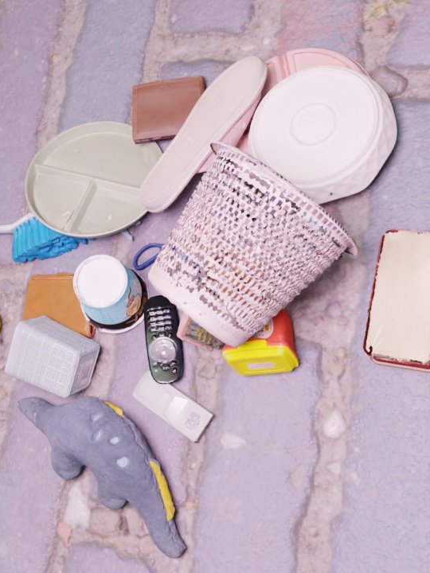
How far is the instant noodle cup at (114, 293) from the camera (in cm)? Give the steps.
Opposite edges: (110, 255), (110, 333)
Physical size ≈ 11.6 cm
Size in the image = 333 − 255 = 78 px
Focal length ≈ 730 px
Depth = focal length × physical size / size in the image = 730 × 11.6 / 78 = 108.6 cm
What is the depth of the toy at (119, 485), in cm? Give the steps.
Opposite edges: (17, 406), (175, 523)
Physical size ≈ 28.8 cm
Size in the image = √((175 − 17)² + (523 − 406)²) = 197 px
Depth = focal length × physical size / size in the image = 730 × 28.8 / 197 = 106.7 cm
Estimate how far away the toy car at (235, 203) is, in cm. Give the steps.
Opposite edges: (240, 180), (239, 219)
Physical size ≈ 5.9 cm
Size in the image = √((240 − 239)² + (219 − 180)²) = 39 px
Depth = focal length × physical size / size in the image = 730 × 5.9 / 39 = 110.4 cm
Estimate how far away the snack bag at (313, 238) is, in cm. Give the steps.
Opposite edges: (304, 194), (304, 272)
Physical size ≈ 10.9 cm
Size in the image = 272 − 194 = 78 px
Depth = focal length × physical size / size in the image = 730 × 10.9 / 78 = 102.0 cm
